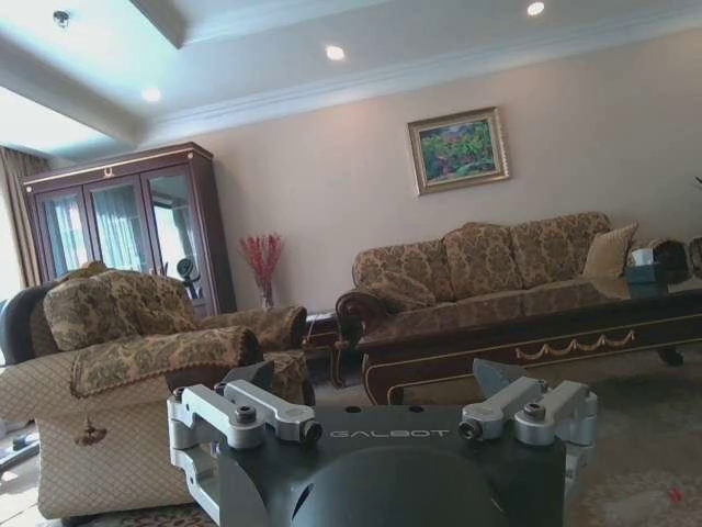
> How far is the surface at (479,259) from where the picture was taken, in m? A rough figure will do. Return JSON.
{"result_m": 3.3}
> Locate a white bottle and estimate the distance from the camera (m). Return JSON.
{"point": null, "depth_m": null}
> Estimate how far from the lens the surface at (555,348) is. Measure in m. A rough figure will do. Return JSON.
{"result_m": 1.6}
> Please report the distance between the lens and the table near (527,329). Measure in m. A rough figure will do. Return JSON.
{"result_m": 1.6}
